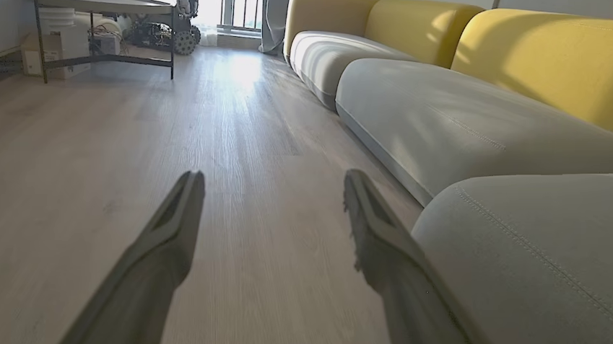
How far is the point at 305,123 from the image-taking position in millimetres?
1753

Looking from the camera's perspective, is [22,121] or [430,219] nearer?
[430,219]

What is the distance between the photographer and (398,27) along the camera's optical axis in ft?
7.547

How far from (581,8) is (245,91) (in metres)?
1.679

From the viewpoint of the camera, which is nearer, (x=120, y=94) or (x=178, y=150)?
(x=178, y=150)

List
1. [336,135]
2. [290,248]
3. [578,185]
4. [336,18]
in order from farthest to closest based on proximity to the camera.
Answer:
[336,18] > [336,135] > [290,248] > [578,185]

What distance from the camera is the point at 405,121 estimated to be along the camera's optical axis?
117.5cm

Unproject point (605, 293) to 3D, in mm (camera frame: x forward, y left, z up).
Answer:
(412, -329, -134)

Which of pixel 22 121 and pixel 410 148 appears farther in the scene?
pixel 22 121

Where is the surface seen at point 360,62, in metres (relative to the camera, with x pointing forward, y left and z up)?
(1.651, -0.253, 0.519)

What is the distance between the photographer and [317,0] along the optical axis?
2.710 meters

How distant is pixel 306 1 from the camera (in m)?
2.719

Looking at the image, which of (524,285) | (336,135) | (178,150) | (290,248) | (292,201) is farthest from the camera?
(336,135)

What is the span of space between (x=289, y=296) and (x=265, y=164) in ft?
2.020

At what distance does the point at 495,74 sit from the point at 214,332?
1.486 m

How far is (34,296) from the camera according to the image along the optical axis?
2.191 feet

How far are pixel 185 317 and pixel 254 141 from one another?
88.7cm

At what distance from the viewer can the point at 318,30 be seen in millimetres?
2792

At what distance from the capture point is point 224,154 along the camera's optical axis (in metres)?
1.326

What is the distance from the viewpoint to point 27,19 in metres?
1.730

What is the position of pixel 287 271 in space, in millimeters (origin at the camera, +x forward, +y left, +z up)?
(845, 47, -229)

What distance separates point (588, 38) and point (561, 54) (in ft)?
0.307

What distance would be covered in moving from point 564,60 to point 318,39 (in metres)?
1.429
